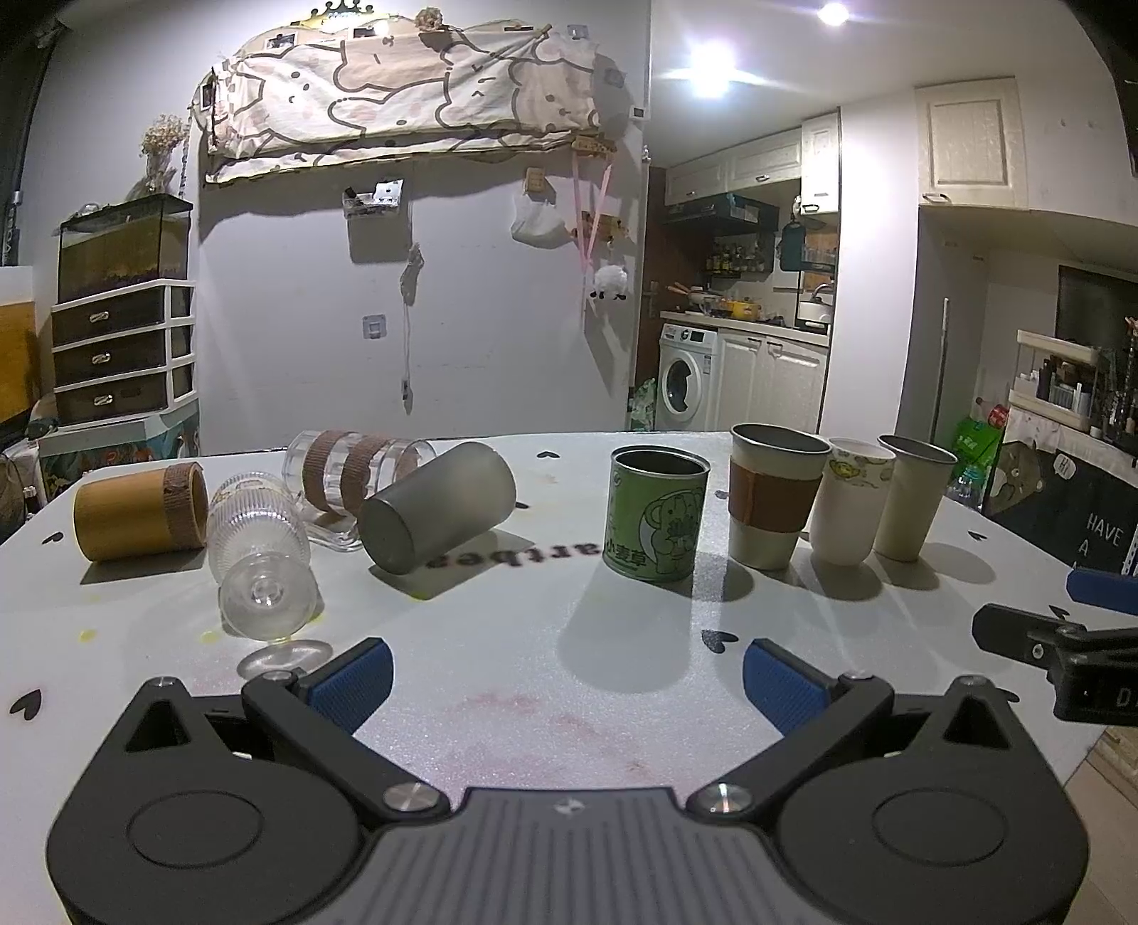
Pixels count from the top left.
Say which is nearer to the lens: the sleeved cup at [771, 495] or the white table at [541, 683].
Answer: It's the white table.
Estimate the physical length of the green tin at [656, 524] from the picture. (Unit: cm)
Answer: Roughly 10.4 cm.
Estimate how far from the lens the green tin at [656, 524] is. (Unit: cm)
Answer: It's roughly 36.4 cm from the lens.
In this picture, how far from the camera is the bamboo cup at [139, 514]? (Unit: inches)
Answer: That's 12.6 in.
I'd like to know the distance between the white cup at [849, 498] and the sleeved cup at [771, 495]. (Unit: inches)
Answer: Approximately 3.0 in.
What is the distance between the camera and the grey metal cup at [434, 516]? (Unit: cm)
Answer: 36.2 cm.
